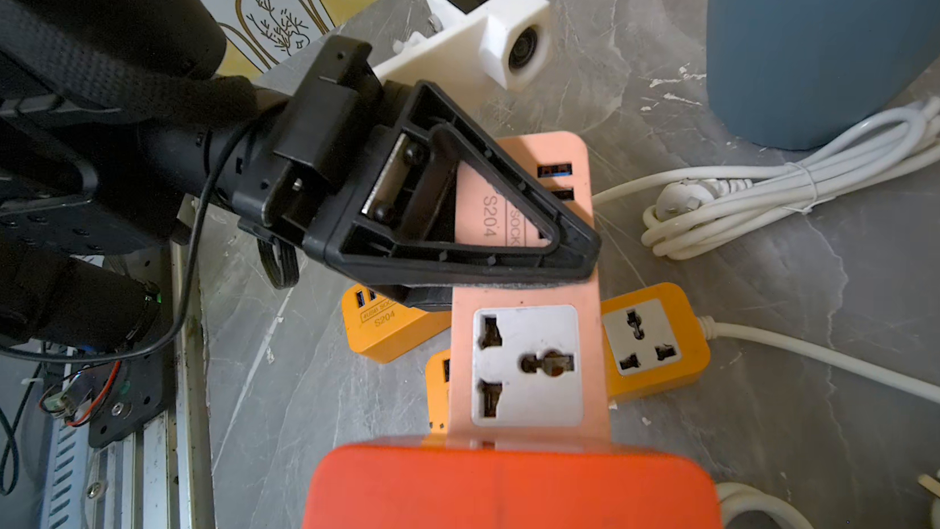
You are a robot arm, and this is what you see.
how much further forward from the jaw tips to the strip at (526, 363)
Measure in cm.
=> 2.5
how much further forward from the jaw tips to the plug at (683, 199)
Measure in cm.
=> 18.1
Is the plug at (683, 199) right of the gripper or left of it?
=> right
